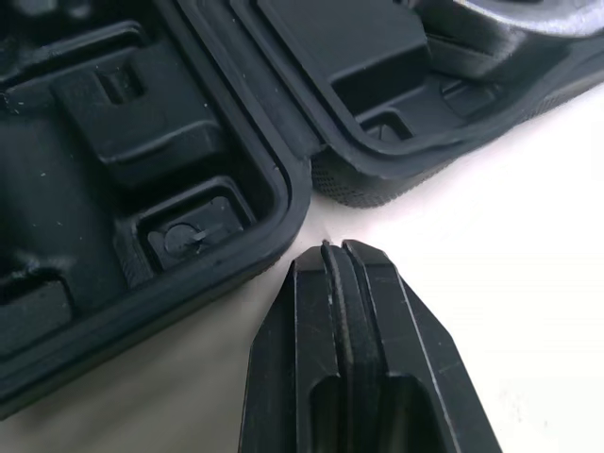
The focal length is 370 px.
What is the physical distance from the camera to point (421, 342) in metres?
0.061

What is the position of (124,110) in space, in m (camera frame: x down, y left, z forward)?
(-0.030, 0.047, 0.097)

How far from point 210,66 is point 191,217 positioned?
0.133 ft

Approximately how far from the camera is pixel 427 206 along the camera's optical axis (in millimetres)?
122

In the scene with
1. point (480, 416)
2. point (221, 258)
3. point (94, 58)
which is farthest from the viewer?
point (94, 58)

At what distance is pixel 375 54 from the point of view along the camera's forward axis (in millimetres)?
104

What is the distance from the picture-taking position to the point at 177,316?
8.2 cm

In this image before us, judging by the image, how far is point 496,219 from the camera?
0.125 meters

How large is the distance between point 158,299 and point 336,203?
60 mm

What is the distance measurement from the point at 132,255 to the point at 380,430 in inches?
2.71

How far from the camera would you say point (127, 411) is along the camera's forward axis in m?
0.083

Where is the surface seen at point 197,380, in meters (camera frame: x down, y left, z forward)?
(0.038, 0.025, 0.089)

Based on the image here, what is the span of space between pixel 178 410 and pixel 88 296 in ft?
0.109

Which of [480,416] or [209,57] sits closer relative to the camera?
[480,416]

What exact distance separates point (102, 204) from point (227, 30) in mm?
58

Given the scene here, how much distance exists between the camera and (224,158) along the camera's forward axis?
0.098m

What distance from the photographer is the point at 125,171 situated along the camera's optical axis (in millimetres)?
94

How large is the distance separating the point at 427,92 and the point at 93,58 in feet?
0.333

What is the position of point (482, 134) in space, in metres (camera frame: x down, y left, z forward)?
(-0.025, -0.050, 0.102)

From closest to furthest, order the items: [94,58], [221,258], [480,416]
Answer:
[480,416] < [221,258] < [94,58]

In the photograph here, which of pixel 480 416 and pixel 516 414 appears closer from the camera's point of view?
pixel 480 416

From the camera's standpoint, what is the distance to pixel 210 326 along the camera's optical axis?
0.316 feet

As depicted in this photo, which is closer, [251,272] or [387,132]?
[251,272]
